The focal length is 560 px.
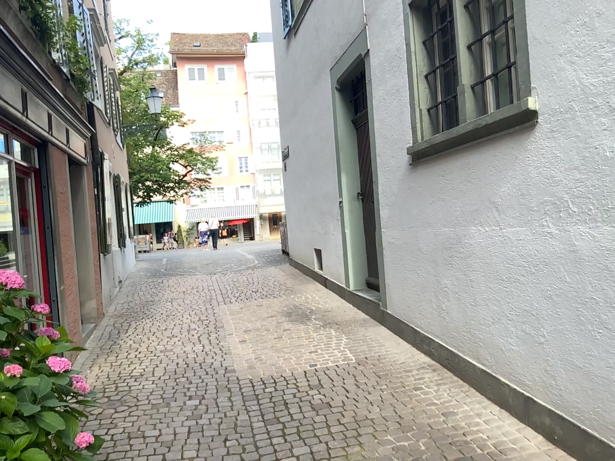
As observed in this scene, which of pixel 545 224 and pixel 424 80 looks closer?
pixel 545 224

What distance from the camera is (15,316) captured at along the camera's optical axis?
2.41 m

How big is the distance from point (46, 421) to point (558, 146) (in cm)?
272

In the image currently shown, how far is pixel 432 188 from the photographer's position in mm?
4600

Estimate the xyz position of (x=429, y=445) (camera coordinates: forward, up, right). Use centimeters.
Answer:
(325, -124, 71)

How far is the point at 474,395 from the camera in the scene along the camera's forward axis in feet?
13.0

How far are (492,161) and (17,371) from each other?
291 centimetres

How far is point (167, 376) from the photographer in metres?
4.90

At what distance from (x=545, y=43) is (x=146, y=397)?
369 centimetres

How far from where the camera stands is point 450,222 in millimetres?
4296

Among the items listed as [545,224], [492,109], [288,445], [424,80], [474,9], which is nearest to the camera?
[545,224]

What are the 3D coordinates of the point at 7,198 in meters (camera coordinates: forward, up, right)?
(4.30, 0.25, -2.33)

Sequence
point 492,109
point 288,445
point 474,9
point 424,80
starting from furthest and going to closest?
point 424,80 → point 474,9 → point 492,109 → point 288,445

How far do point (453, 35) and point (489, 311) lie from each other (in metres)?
2.11

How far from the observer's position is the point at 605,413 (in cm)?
273

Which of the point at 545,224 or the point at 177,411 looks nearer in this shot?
the point at 545,224

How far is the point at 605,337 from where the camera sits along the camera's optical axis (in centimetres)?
269

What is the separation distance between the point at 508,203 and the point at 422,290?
5.63 ft

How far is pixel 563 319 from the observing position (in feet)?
9.84

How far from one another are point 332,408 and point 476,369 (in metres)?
1.07

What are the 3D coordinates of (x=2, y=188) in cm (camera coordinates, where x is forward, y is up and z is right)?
(422, 32, -232)

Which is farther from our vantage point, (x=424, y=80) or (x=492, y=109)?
(x=424, y=80)

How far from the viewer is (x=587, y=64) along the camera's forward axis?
268 cm
